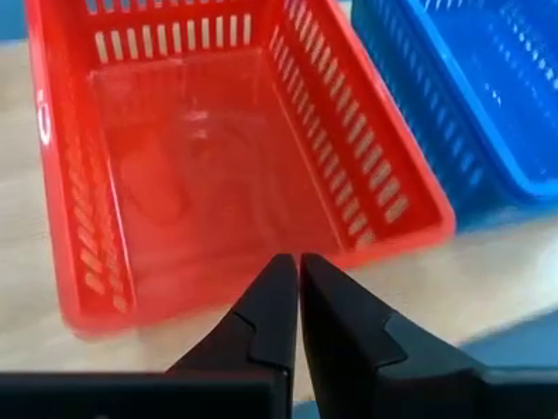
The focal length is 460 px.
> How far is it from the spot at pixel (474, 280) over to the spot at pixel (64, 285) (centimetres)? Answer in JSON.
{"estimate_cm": 16.7}
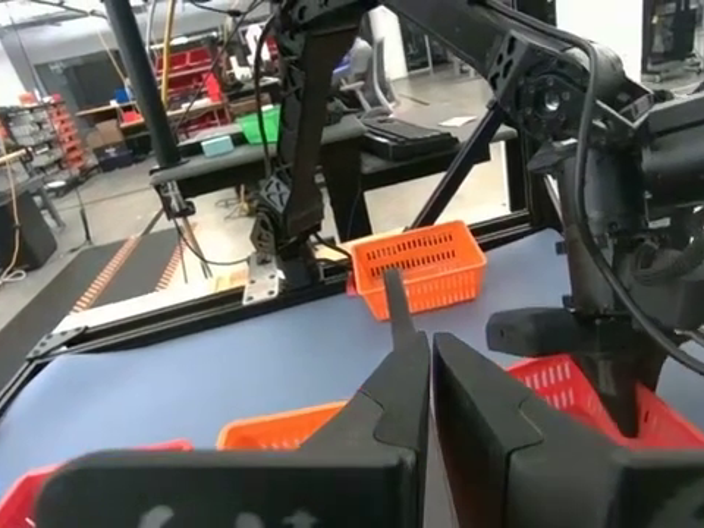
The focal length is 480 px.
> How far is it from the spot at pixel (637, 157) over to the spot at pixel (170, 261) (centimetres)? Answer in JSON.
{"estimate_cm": 314.8}
